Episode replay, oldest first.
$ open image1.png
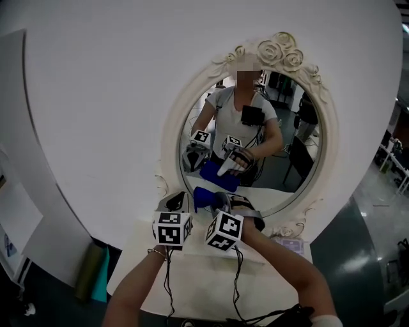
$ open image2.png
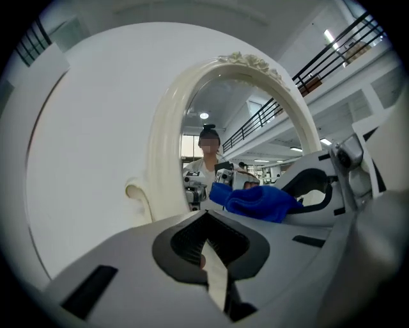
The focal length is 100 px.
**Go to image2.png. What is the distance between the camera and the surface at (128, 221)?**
11.1 cm

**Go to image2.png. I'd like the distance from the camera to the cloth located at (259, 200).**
8.5 cm

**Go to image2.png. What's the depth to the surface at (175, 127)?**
13.9 cm

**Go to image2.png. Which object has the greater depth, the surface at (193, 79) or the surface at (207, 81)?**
the surface at (207, 81)

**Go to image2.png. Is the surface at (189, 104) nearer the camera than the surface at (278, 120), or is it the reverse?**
the surface at (189, 104)

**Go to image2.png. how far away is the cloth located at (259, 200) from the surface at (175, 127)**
14.5 cm

